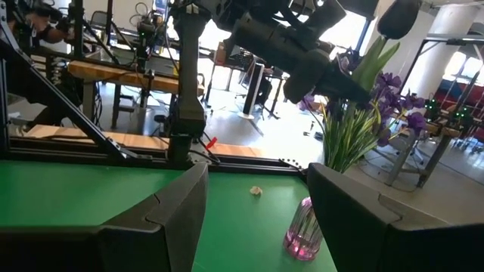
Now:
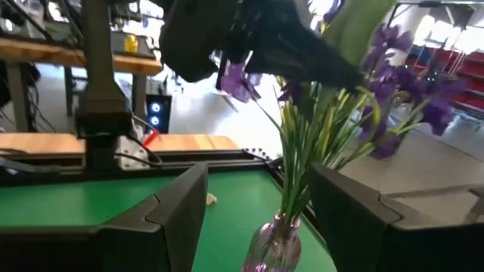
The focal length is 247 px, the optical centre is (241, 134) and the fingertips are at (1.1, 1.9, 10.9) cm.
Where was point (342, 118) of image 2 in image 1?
[359, 127]
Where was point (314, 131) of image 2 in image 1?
[342, 134]
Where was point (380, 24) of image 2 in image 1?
[380, 70]
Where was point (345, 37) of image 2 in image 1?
[362, 76]
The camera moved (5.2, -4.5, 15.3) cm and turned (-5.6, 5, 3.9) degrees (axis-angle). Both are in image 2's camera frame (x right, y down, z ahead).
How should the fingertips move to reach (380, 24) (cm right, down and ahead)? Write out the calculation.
Same point in image 1: (380, 70)
Lens distortion: small, but the parallax is too slight for a reliable depth
Estimated depth ~ 15.8 cm
Right of the camera = (x - centre x) * depth / focal length = (380 - 241) * 15.8 / 247 = 8.9 cm
Down from the camera = (y - centre y) * depth / focal length = (24 - 134) * 15.8 / 247 = -7.0 cm
From the fingertips = (right, down, depth) - fingertips = (8.9, -7.0, 15.8) - (1.1, 1.9, 10.9) = (7.8, -8.9, 4.9) cm
Between the fingers? no
